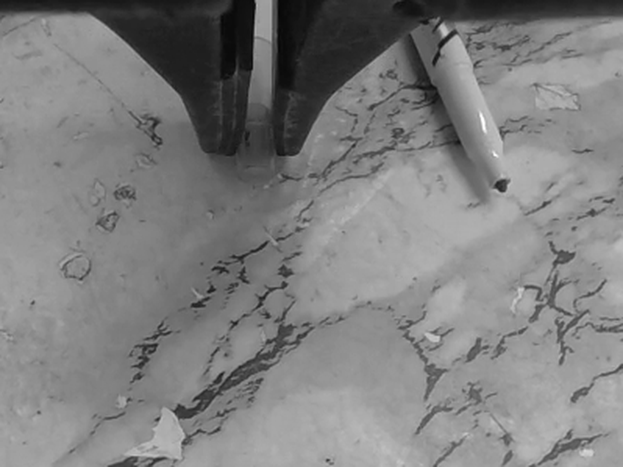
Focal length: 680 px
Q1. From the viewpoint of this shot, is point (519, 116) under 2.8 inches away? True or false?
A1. False

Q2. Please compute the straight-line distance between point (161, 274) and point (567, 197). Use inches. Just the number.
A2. 3.7

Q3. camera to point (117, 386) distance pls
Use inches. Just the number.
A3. 4.8

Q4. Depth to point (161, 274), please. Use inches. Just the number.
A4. 5.3

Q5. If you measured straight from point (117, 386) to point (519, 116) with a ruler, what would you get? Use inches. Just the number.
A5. 4.4

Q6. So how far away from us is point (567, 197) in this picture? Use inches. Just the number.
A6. 6.4

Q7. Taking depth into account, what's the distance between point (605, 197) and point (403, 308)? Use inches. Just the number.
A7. 2.3

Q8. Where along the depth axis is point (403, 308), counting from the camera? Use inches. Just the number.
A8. 5.6

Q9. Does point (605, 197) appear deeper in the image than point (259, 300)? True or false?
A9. True

